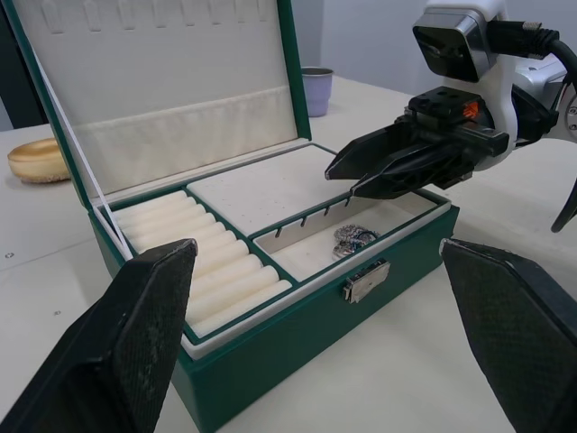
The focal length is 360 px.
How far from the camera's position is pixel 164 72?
11.68 inches

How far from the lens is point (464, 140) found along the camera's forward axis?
21.6 centimetres

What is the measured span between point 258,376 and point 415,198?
18.5 centimetres

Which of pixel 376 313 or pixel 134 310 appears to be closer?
pixel 134 310

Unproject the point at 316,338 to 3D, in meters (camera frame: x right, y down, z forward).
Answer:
(0.017, 0.073, 0.211)

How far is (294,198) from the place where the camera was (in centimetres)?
27.7

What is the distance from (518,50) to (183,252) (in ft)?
0.658

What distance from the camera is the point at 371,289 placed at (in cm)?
23.1

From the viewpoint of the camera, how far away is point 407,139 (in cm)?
25.2

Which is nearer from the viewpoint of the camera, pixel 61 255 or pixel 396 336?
pixel 396 336

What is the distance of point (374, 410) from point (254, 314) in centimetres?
8.9

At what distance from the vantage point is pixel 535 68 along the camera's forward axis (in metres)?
0.237

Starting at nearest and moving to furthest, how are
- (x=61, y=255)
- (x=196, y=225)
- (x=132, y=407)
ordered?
(x=132, y=407), (x=196, y=225), (x=61, y=255)

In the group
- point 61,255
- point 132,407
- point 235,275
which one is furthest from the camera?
point 61,255

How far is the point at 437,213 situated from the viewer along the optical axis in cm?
25.3

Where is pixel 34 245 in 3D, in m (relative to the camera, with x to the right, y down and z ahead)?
(-0.225, 0.027, 0.317)

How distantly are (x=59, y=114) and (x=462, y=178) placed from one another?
0.904ft

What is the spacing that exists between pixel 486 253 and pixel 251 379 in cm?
14.4

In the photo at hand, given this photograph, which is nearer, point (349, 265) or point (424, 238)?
point (349, 265)

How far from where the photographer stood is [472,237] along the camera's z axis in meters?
0.332

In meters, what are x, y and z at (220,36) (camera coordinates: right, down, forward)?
(-0.060, -0.160, 0.321)

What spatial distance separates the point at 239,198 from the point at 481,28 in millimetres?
187

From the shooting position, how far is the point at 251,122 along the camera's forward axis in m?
0.353
